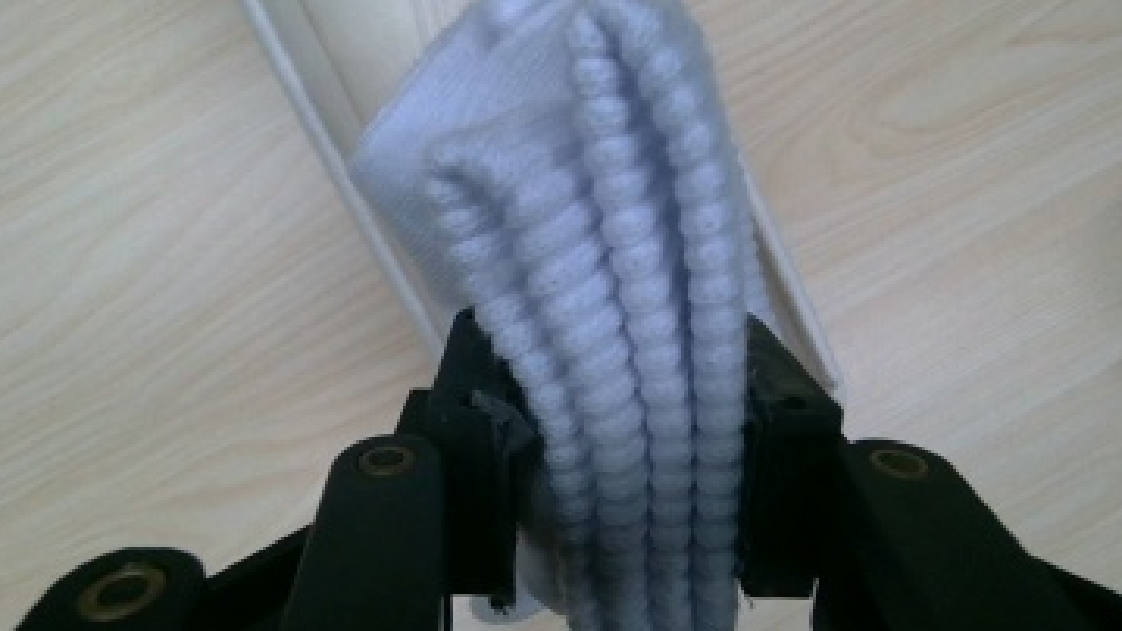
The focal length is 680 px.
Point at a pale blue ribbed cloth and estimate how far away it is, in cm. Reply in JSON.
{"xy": [545, 170], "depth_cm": 8.1}
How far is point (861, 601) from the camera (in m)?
0.069
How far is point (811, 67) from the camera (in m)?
0.294
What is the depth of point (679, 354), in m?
0.081
